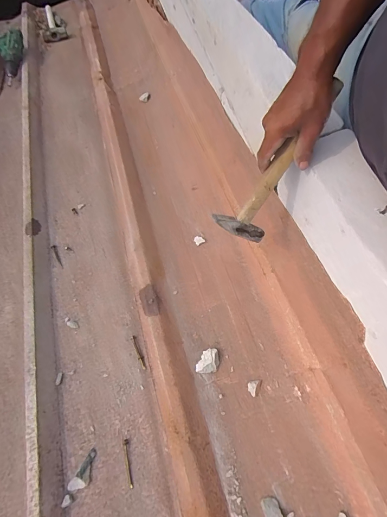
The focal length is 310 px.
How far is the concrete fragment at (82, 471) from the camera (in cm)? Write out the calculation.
Endpoints: (96, 450), (68, 491)
True span ≈ 8.6 cm
Apparent span = √((96 - 68)² + (491 - 450)²) = 50 px
Depth = focal length · true span / apparent span = 310 · 8.6 / 50 = 53.3 cm
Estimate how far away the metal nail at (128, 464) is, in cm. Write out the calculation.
Endpoints: (125, 438), (130, 489)
True span ≈ 8.9 cm
Apparent span = √((130 - 125)² + (489 - 438)²) = 51 px
Depth = focal length · true span / apparent span = 310 · 8.9 / 51 = 54.1 cm
